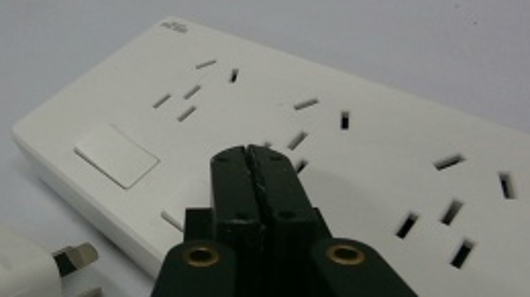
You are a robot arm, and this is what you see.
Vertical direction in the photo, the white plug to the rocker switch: up.
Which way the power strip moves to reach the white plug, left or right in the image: left.
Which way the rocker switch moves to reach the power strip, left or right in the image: right.
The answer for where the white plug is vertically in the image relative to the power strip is down.
